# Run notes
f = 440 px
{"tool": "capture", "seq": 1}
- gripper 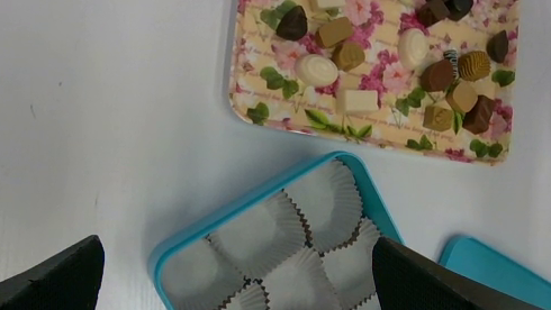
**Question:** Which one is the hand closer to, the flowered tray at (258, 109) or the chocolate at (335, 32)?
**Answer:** The flowered tray.

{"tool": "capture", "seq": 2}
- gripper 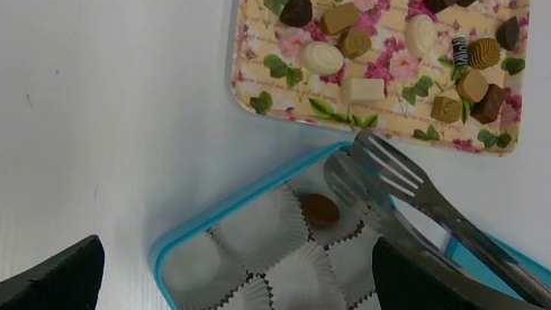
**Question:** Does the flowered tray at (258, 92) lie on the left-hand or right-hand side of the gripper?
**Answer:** Right.

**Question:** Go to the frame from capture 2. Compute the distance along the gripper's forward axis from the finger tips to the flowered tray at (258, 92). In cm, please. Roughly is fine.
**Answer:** About 22 cm.

